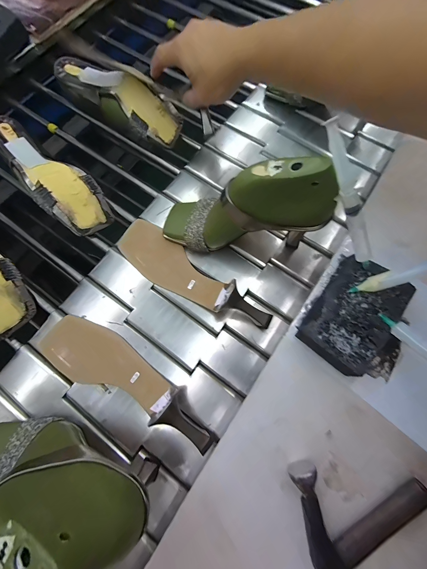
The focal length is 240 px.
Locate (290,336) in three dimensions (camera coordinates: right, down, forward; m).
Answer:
(0.096, 0.064, 0.301)

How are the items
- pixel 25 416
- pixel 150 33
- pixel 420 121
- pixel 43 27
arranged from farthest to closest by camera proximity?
1. pixel 150 33
2. pixel 43 27
3. pixel 25 416
4. pixel 420 121

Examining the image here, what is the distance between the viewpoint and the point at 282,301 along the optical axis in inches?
14.47

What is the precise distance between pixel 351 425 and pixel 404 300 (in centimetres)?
15.6

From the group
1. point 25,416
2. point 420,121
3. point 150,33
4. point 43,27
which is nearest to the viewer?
point 420,121

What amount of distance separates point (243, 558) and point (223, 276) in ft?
1.063

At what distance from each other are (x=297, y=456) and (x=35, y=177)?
496 millimetres

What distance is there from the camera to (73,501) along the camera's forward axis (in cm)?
20.2

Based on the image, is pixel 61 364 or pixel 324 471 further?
pixel 61 364

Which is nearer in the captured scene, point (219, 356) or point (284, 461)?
point (284, 461)

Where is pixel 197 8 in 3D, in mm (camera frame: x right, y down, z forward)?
(-40, -681, 596)

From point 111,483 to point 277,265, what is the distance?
337 millimetres

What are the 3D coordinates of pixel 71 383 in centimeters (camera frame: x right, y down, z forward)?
(-19.9, 14.0, 34.0)

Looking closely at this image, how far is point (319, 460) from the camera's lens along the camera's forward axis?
26.2cm

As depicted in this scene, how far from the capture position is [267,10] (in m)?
0.576

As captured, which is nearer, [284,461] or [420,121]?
[420,121]

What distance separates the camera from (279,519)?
0.828 feet

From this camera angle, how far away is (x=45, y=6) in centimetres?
51.9

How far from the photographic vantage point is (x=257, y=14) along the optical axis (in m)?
0.574

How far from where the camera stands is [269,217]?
0.294m

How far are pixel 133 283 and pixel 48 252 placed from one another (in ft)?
0.507

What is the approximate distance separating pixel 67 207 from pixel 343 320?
41.5 cm

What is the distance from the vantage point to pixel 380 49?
19.1cm
